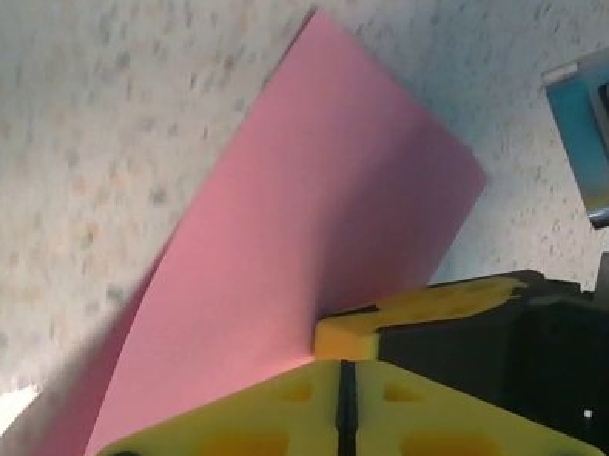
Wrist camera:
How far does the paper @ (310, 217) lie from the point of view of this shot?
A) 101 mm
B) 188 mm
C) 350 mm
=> B)
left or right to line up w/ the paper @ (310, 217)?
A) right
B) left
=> B)
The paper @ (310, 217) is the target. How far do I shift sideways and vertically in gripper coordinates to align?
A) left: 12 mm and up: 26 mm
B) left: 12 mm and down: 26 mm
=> B)
